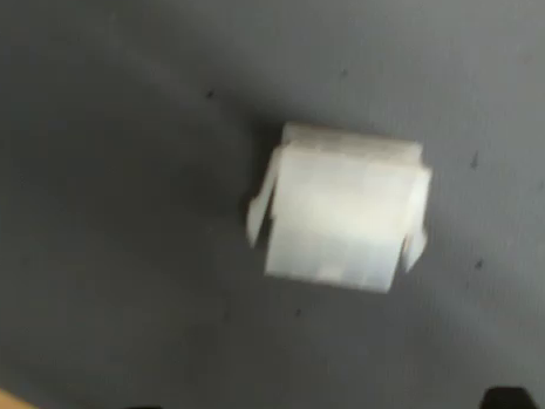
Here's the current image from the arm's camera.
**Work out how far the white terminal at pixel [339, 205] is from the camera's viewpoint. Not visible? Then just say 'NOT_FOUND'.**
11.8 cm.

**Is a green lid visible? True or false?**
False.

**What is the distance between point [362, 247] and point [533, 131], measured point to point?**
3.7 cm.

